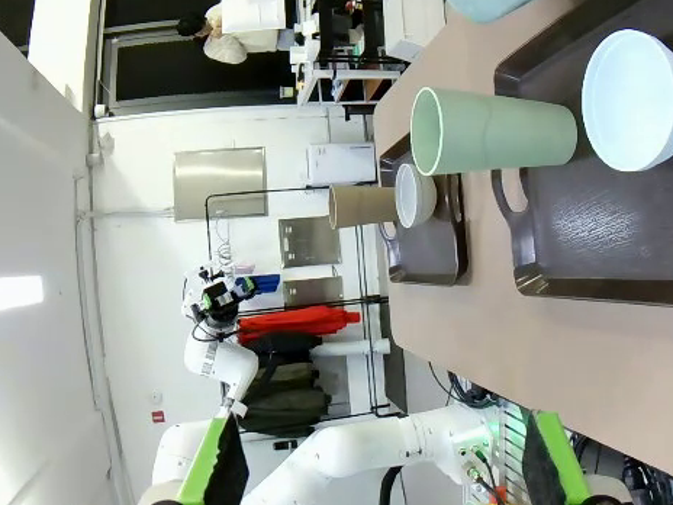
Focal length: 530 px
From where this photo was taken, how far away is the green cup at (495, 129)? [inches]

18.5 inches

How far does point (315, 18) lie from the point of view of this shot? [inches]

131.4 inches

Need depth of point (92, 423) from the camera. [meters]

4.076 meters

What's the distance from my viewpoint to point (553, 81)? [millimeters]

533 millimeters

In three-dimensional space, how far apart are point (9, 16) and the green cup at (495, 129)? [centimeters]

590.1 centimeters

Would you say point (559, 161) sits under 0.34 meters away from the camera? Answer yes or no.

no

